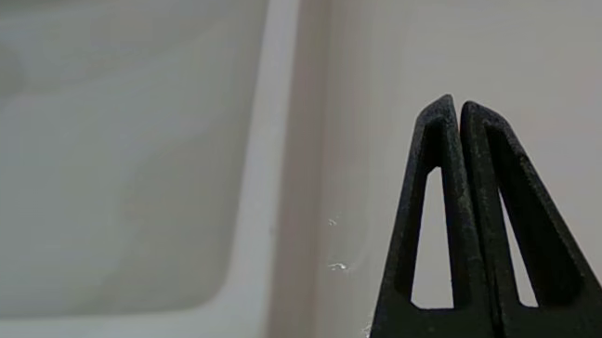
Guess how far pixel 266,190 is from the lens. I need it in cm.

Its depth is about 22.5 cm.

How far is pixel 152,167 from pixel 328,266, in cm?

Just about 13.4 cm.

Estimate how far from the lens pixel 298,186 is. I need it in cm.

25.0 cm, roughly.

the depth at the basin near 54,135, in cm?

It's about 39.9 cm away.

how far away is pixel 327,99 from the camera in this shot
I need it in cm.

Around 31.9 cm.

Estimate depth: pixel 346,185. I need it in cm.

Estimated at 29.0 cm.

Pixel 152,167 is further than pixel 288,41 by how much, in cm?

That's about 8.9 cm.

